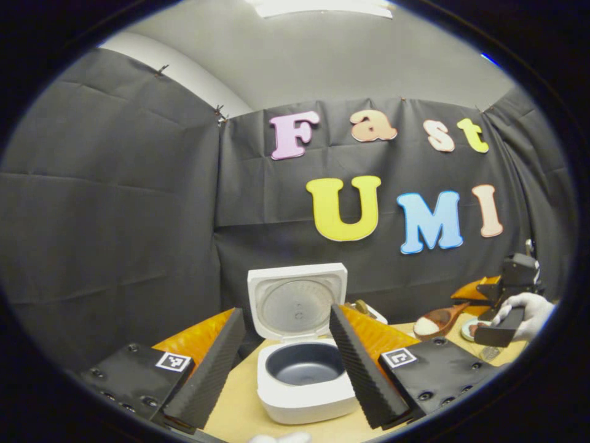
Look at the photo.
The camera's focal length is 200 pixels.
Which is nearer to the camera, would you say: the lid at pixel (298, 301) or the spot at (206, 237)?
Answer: The lid at pixel (298, 301).
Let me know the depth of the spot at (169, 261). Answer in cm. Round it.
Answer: 70cm.
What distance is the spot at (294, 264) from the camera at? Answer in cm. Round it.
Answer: 92cm.
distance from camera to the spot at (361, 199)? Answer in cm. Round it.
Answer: 88cm.
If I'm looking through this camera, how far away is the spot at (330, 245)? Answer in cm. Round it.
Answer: 90cm.
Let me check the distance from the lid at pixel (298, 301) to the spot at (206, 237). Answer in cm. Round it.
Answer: 68cm.
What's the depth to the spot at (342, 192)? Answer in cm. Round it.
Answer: 92cm.
